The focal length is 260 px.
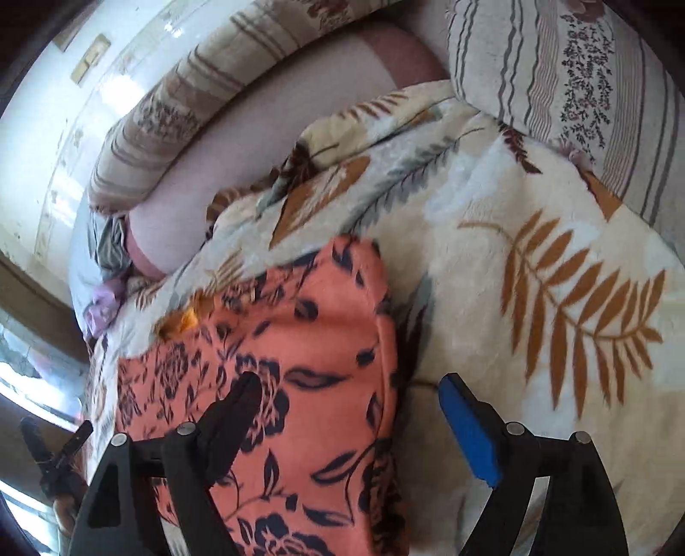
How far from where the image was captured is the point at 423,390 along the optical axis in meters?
0.145

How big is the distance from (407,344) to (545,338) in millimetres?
89

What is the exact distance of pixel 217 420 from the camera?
6.9 cm

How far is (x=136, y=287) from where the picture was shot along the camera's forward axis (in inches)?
19.90

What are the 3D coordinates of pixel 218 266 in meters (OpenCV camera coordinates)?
(-0.190, -0.051, 0.353)

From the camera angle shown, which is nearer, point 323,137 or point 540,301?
point 540,301

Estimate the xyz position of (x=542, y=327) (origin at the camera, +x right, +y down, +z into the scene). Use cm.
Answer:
(11.7, 1.6, 12.6)

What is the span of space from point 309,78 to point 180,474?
0.461m

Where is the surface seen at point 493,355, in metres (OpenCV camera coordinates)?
(0.083, 0.031, 0.131)

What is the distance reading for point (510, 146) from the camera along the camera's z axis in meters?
0.189

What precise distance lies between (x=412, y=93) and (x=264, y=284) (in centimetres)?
33.4

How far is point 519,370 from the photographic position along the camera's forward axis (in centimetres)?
12.2

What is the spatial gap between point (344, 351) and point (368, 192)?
0.616ft

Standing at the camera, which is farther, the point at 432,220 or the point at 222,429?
the point at 432,220

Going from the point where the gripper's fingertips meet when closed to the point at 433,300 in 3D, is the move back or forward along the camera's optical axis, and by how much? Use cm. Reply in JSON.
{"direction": "forward", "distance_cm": 3.2}

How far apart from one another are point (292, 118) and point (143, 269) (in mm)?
493

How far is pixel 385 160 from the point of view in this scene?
0.927ft

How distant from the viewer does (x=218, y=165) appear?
0.366 meters

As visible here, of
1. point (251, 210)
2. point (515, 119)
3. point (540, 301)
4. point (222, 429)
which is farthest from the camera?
point (251, 210)

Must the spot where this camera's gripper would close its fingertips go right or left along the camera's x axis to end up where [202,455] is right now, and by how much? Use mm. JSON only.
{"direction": "left", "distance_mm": 42}

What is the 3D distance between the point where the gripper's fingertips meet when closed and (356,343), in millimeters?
23

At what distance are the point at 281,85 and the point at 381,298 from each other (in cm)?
38.5

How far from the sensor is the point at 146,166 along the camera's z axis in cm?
30.3

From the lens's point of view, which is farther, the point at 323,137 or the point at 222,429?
the point at 323,137

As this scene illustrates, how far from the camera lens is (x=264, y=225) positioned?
13.41 inches

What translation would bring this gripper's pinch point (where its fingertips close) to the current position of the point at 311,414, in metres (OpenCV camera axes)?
(-0.020, 0.025, 0.003)

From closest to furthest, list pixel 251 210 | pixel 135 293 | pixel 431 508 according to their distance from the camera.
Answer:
1. pixel 431 508
2. pixel 251 210
3. pixel 135 293
